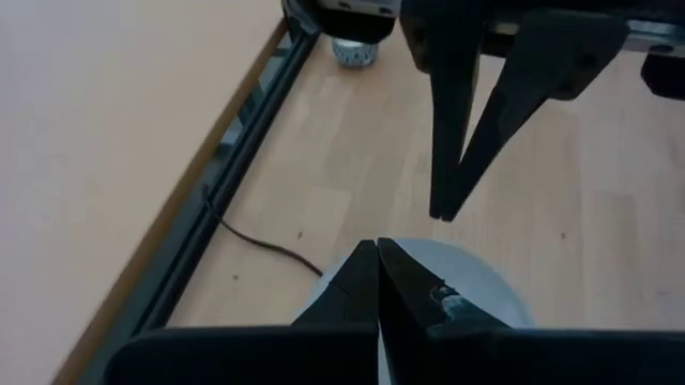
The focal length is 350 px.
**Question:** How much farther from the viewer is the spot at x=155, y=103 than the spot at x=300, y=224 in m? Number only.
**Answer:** 0.089

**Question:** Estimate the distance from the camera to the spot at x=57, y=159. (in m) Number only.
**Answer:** 0.426

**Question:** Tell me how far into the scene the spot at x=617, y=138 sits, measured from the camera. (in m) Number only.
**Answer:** 0.375

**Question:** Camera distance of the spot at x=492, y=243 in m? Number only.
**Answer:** 0.328

